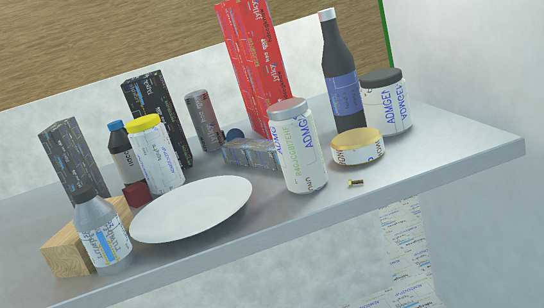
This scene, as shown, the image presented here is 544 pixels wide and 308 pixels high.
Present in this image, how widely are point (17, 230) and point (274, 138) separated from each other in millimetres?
578

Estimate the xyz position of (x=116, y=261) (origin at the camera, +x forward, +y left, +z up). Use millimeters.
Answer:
(577, 209, -145)

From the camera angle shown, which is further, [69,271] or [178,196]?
[178,196]

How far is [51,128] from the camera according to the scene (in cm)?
75.0

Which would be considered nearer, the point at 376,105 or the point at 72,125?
the point at 376,105

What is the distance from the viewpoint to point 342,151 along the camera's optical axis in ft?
2.228

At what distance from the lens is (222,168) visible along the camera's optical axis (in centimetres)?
84.4

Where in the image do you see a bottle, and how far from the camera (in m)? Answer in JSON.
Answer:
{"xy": [101, 231], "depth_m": 0.561}

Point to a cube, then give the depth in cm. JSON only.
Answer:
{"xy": [137, 194], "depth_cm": 77.4}

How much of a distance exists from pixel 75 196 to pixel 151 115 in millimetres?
273

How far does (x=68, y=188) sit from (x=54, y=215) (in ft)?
0.478

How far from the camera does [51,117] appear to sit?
1170mm

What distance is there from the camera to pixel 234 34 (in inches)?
33.82

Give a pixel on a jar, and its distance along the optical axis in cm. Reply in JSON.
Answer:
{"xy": [385, 101], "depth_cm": 72.8}

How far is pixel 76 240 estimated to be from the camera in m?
0.585

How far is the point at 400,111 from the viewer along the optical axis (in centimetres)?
73.7

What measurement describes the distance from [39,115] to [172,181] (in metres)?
0.600

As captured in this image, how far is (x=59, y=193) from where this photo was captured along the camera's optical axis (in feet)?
3.266

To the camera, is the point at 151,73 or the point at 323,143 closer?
the point at 323,143

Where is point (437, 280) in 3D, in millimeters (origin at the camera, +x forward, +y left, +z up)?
(1409, -545, -416)
